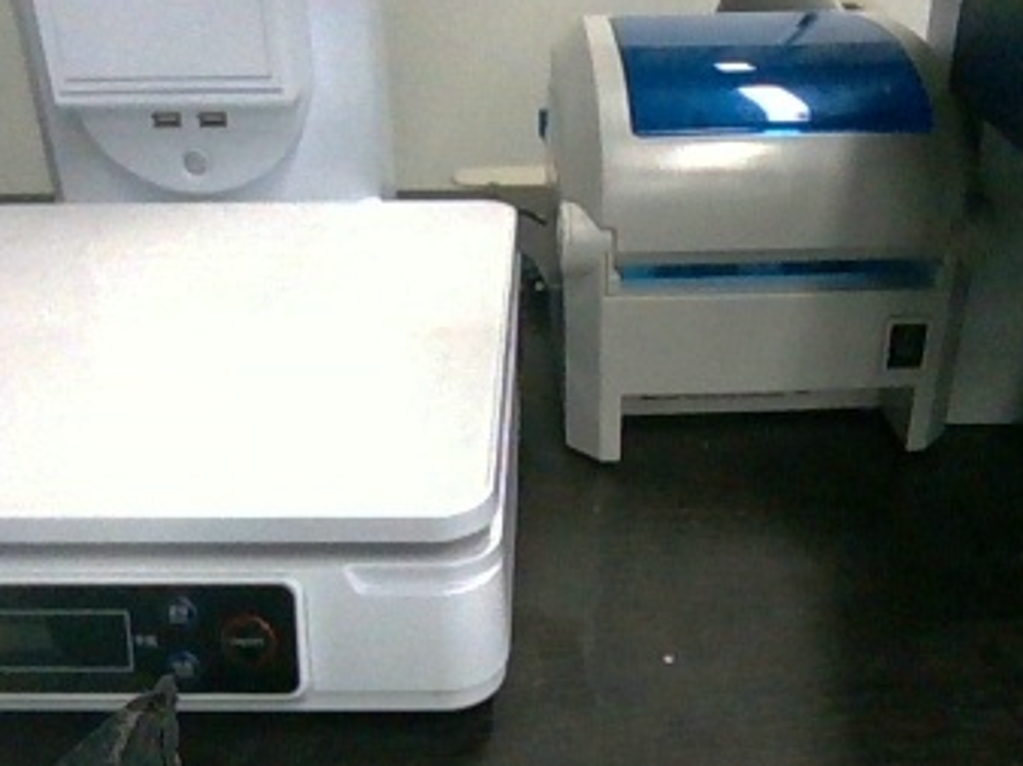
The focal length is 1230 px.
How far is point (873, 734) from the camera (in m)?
0.410
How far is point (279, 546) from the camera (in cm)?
37.0
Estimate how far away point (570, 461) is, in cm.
56.3
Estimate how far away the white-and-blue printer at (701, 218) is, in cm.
50.9
